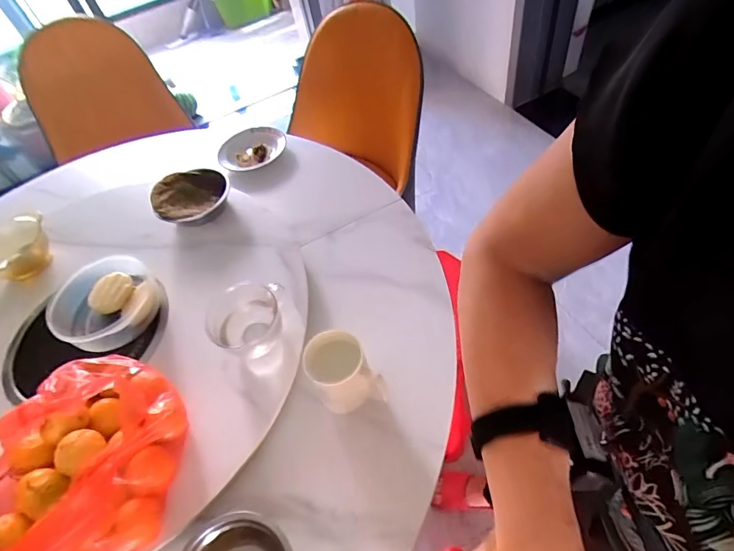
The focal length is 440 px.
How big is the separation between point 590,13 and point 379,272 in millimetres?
2087

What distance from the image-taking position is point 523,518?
0.946 ft

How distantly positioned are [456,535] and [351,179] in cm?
107.2

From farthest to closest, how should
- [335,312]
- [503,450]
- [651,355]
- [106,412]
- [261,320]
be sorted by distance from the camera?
1. [335,312]
2. [261,320]
3. [106,412]
4. [503,450]
5. [651,355]

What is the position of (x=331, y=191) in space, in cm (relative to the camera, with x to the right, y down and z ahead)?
(-7.1, -16.8, 88.3)

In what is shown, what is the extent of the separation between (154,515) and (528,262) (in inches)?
20.38

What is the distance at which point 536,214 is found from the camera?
319 mm

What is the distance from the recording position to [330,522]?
1.780ft

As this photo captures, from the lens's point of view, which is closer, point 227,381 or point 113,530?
point 113,530

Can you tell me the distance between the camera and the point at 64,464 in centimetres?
51.7

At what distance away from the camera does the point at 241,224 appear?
0.867 metres

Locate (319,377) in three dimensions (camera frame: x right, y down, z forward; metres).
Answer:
(-0.060, 0.127, 0.546)

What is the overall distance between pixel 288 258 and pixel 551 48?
192.0 centimetres

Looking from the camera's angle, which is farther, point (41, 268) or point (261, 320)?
point (41, 268)

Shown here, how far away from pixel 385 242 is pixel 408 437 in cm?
35.9

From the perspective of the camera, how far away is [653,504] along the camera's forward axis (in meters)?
0.300

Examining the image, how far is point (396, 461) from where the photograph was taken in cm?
59.0

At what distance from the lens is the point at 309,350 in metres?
0.563

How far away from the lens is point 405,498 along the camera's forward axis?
0.556 metres

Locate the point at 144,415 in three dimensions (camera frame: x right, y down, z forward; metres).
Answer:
(-0.292, 0.184, 0.579)

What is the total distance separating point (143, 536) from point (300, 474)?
0.629 feet

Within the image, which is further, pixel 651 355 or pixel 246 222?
pixel 246 222

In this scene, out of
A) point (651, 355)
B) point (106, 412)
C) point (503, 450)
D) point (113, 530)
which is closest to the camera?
point (651, 355)
